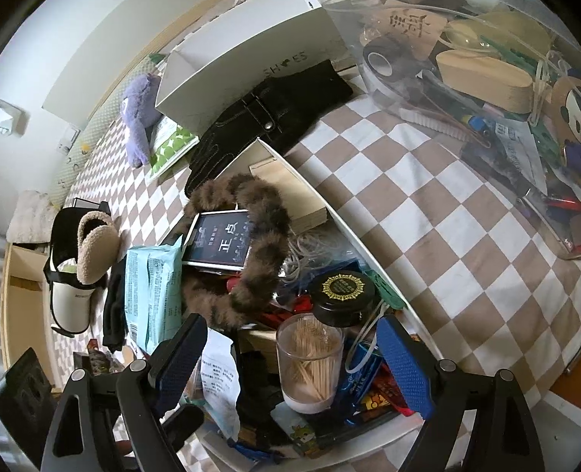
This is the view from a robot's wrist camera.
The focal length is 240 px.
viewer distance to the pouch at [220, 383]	17 centimeters
